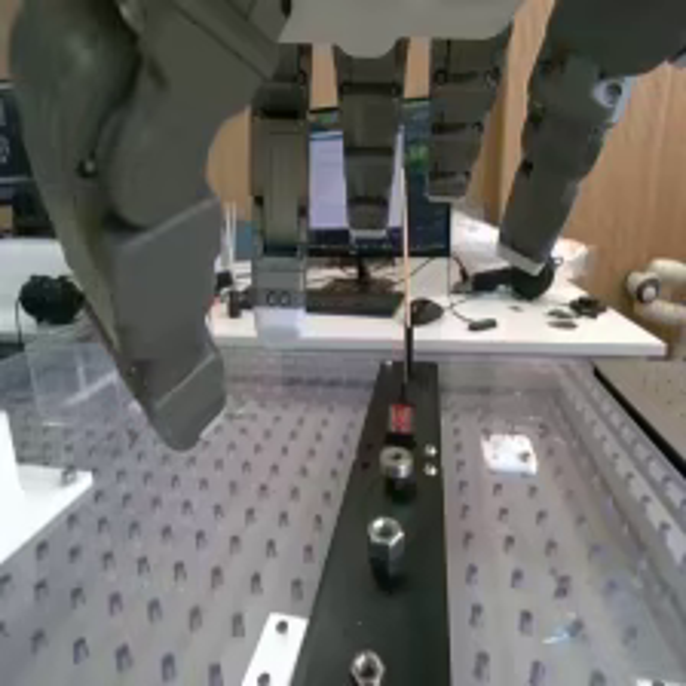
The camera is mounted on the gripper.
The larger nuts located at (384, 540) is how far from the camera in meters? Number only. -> 0.227
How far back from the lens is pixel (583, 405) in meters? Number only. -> 0.412
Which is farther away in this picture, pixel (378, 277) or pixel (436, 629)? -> pixel (378, 277)
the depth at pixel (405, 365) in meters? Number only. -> 0.476
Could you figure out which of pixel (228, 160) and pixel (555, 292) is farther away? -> pixel (228, 160)
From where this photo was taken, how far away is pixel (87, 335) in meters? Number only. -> 0.483
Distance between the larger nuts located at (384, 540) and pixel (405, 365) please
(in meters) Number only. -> 0.260
